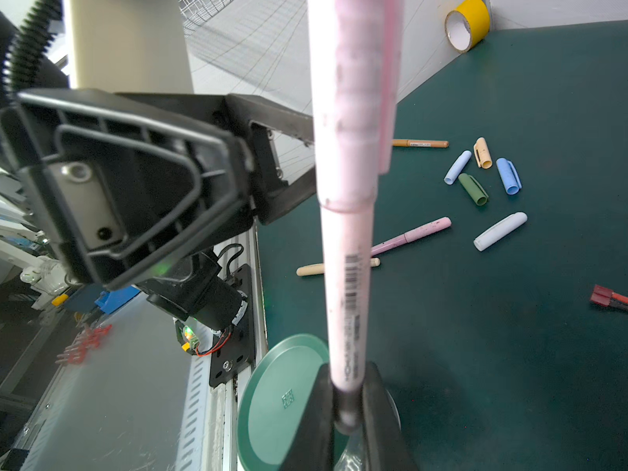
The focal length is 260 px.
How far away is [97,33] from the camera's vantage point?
0.384 feet

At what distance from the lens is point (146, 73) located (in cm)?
12.9

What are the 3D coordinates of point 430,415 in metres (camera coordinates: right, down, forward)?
(0.099, 0.141, 0.215)

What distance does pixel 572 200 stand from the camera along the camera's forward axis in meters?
0.242

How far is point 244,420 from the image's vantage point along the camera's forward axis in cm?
18.8

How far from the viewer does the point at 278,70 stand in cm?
57.2

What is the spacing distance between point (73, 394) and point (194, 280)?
0.471 m

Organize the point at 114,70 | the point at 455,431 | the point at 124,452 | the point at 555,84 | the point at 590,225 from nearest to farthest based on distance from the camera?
the point at 114,70, the point at 455,431, the point at 590,225, the point at 555,84, the point at 124,452

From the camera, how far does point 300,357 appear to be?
0.193 meters

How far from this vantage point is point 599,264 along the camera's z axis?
19.9 cm

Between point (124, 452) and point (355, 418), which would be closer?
point (355, 418)

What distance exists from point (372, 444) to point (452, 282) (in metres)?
0.249

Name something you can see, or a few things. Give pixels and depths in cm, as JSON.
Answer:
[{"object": "pink pen", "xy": [349, 245], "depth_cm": 5.9}]

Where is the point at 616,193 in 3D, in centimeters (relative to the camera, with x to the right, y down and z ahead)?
(29.7, -3.8, 22.0)

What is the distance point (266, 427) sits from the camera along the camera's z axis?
0.176m

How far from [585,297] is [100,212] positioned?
318 millimetres

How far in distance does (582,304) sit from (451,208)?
0.168 metres

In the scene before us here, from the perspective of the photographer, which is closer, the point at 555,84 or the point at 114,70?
the point at 114,70
